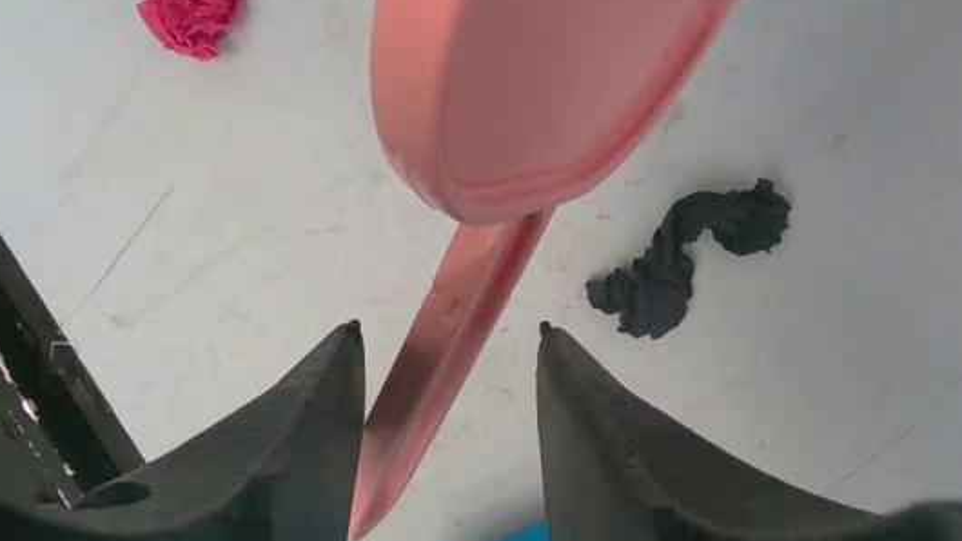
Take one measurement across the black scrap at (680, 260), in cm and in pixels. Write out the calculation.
Physical size ≈ 8.3 cm
Edges: (616, 313), (772, 185)
Size in the image = sqrt((772 - 616)^2 + (313 - 185)^2) = 202 px
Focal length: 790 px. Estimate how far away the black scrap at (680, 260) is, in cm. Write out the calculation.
Distance = focal length * physical size / size in the image = 790 * 8.3 / 202 = 32.5 cm
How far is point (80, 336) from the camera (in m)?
0.33
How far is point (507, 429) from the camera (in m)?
0.33
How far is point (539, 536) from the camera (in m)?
0.33
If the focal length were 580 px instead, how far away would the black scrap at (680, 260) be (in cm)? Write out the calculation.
Distance = focal length * physical size / size in the image = 580 * 8.3 / 202 = 23.8 cm
